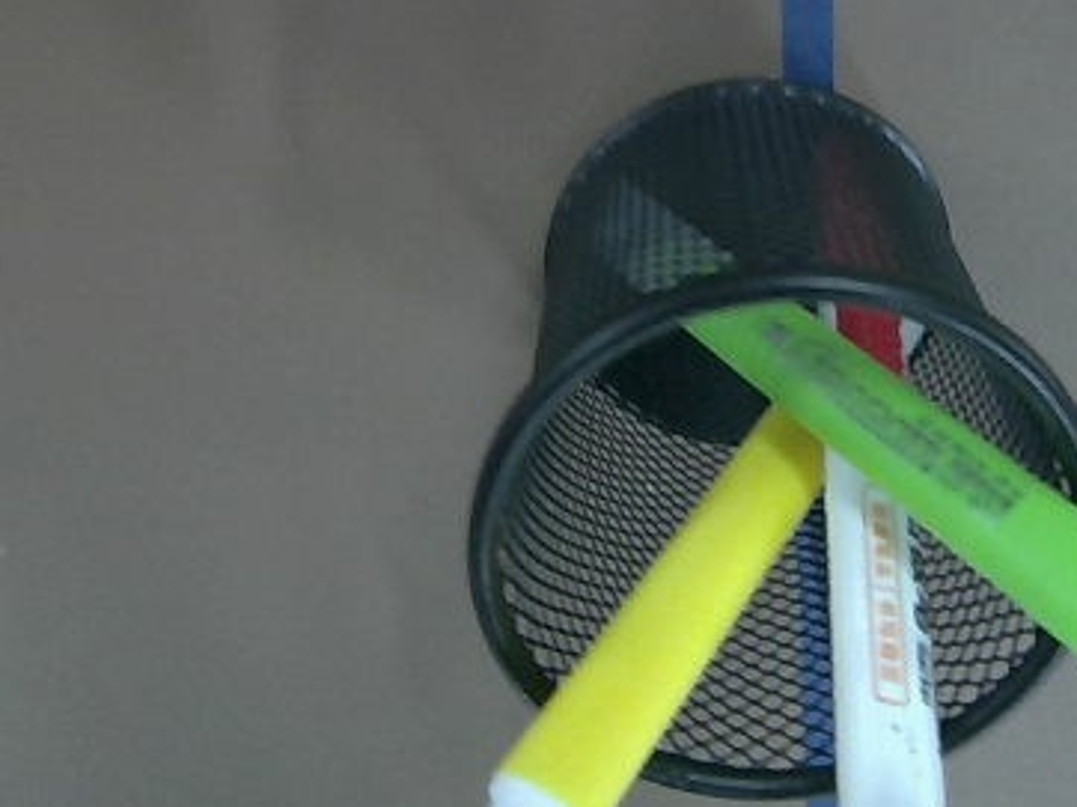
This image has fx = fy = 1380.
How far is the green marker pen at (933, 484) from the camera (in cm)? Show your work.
Physical size ≈ 1.4 cm
Edge pixels: (911, 513), (975, 434)
Apparent size = √((975 − 911)² + (513 − 434)²) = 102 px
Depth = focal length × physical size ÷ apparent size = 1380 × 1.4 ÷ 102 = 18.9 cm
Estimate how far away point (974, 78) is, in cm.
26.7
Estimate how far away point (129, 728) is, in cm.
32.2
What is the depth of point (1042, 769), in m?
0.336
